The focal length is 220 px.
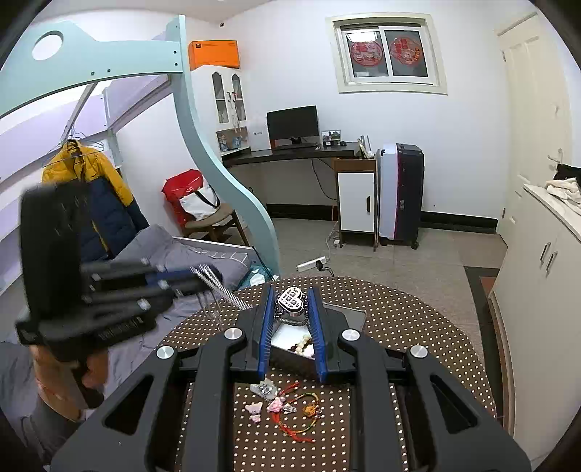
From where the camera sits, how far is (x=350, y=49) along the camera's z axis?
1.474 meters

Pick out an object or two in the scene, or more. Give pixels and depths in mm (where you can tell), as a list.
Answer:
- dark monitor [292,123]: 1889 mm
- suitcase [401,192]: 1442 mm
- grey mattress [171,254]: 1003 mm
- desk [291,153]: 1702 mm
- window [389,53]
- round table [418,320]: 310 mm

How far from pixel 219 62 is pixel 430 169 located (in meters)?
2.191

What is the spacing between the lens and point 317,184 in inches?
87.85

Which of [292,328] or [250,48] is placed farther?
[250,48]

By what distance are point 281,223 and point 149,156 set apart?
146.1cm

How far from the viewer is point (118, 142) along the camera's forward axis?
1103 millimetres

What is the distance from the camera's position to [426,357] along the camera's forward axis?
2.39 inches

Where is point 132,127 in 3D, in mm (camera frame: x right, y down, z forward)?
(-1136, -798, 1186)

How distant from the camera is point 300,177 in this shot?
89.36 inches

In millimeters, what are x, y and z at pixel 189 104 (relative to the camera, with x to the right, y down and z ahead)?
(-393, -523, 708)

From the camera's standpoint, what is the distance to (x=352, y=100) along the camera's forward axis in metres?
1.682

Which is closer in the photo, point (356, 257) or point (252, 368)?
point (252, 368)

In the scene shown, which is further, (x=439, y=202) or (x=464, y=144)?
(x=439, y=202)

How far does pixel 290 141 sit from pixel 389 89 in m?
1.075

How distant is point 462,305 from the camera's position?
1.015 m

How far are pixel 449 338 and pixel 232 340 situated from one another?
347 mm

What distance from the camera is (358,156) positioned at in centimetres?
146.0
